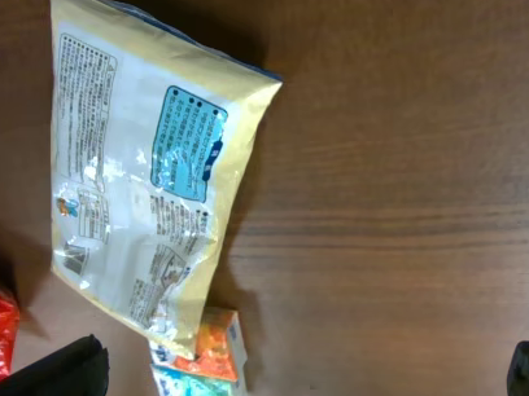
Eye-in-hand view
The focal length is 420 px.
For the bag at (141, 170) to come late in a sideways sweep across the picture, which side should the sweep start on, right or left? right
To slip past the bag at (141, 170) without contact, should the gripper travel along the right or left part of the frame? right
